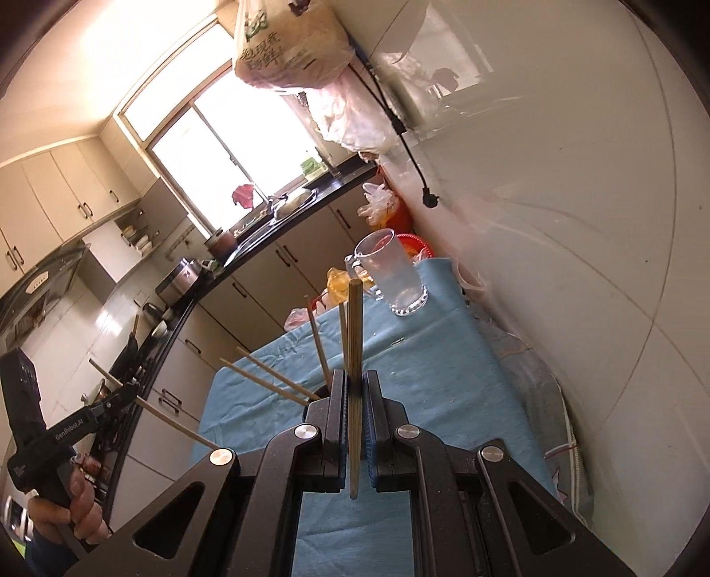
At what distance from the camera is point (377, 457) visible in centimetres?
6.7

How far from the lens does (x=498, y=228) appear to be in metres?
0.37

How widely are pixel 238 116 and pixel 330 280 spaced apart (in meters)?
1.60

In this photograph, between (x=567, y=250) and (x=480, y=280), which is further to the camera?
(x=480, y=280)

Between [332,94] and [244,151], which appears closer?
[332,94]

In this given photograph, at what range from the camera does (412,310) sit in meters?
0.51

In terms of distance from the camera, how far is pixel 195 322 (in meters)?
1.54

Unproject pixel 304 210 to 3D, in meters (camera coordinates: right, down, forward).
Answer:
(-0.248, -0.528, 1.407)

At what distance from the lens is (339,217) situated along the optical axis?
1.43 meters

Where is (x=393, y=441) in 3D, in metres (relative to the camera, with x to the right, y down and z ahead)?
(0.013, 0.039, 0.072)

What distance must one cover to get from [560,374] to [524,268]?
201 mm

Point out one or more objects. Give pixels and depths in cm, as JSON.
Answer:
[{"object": "mug", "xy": [395, 280], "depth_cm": 47.5}]

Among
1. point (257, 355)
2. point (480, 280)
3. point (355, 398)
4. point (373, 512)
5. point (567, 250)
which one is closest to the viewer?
point (355, 398)

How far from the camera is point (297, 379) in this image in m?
0.55

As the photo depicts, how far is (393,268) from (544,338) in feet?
0.98

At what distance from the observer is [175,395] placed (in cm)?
114.1

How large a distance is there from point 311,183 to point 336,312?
146.4cm

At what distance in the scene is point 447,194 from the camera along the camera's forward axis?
0.52 m
